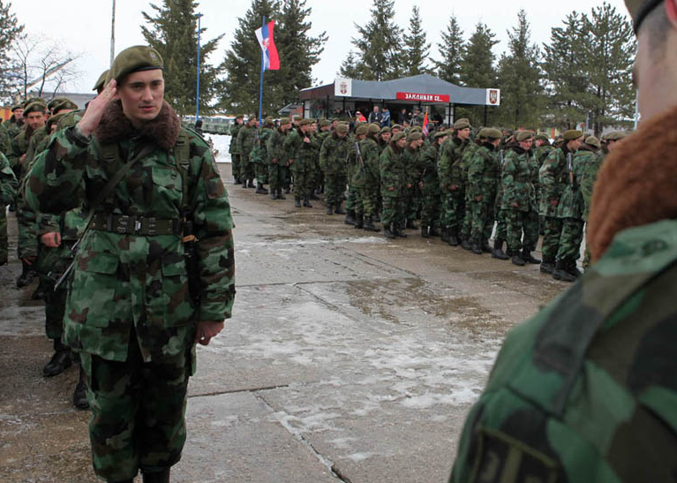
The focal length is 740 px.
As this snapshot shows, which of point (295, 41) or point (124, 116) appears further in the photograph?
point (295, 41)

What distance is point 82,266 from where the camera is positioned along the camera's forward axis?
10.1ft

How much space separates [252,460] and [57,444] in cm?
107

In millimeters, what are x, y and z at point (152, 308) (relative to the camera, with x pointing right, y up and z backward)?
(-737, -265, -3001)

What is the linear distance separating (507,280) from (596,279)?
27.2ft

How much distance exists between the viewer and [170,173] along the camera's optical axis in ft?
10.2

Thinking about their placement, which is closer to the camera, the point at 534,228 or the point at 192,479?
the point at 192,479

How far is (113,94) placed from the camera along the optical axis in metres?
3.13

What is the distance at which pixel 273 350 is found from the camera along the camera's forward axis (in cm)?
564

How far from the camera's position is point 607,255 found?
30.6 inches

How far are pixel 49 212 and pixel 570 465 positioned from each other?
2.81 meters

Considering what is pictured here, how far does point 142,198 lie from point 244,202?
13.5 meters

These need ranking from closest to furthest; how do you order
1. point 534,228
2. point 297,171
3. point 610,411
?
point 610,411 < point 534,228 < point 297,171

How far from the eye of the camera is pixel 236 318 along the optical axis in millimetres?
6565

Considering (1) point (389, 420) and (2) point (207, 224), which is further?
(1) point (389, 420)

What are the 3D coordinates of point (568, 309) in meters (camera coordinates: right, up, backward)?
(0.24, -0.07, -0.76)

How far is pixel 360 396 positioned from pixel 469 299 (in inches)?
126

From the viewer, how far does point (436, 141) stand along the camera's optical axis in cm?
1392

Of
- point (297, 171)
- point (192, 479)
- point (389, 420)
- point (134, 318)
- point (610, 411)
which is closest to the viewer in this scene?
point (610, 411)

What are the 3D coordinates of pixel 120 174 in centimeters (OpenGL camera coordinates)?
(-88, 27, -304)

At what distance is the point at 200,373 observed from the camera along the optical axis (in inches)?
201

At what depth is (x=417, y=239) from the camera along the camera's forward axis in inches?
476

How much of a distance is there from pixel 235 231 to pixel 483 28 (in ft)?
146
